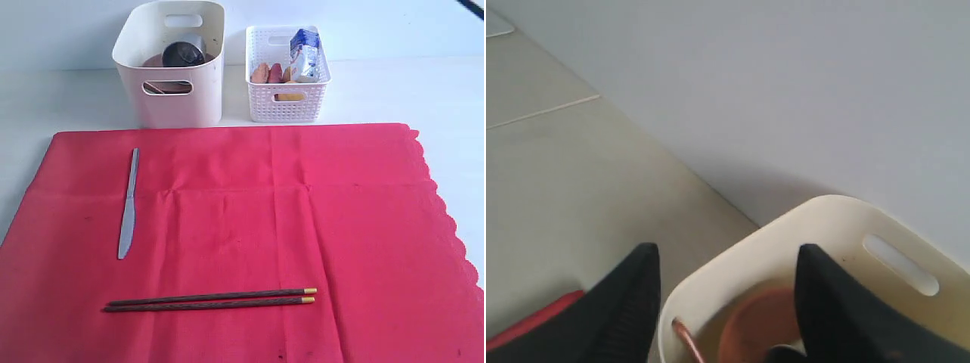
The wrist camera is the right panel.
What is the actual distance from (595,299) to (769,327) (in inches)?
11.74

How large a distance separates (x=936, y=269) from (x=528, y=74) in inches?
29.80

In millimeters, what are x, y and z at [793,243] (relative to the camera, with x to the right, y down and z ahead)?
(68, 79, 379)

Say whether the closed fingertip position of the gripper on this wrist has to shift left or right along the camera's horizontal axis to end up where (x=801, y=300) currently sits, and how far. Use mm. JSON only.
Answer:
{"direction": "right", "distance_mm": 21}

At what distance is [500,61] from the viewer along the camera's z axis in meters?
0.771

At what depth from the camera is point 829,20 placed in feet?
1.041

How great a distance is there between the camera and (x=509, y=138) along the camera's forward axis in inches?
23.26

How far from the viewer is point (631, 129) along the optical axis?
25.28 inches

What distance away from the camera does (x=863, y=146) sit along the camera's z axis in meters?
0.343

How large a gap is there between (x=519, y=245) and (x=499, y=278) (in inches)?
1.78

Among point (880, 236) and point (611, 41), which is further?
point (611, 41)

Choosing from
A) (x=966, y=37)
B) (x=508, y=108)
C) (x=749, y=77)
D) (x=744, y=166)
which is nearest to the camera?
(x=966, y=37)

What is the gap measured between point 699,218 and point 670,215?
0.040 m

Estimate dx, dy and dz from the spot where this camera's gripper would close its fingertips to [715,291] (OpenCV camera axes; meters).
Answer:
(-0.011, 0.072, 0.198)

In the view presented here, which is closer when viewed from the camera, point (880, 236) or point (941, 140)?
point (941, 140)

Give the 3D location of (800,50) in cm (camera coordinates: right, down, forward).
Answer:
(6.9, -10.9, 35.0)

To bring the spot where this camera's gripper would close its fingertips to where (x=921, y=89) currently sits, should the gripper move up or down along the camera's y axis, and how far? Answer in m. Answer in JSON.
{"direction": "up", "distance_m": 0.093}

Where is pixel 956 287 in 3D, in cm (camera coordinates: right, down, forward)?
(19.6, 10.4, 32.1)

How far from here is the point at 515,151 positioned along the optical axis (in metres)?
0.569

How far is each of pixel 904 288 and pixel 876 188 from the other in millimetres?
105

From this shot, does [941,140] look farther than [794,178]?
No

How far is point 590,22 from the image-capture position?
24.48 inches

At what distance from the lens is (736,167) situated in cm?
49.4

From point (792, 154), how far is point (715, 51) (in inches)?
5.86

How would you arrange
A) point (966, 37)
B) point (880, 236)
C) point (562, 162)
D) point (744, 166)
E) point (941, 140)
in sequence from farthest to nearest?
point (562, 162) → point (744, 166) → point (880, 236) → point (941, 140) → point (966, 37)

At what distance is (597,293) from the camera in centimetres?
8.5

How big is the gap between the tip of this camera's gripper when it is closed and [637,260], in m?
0.033
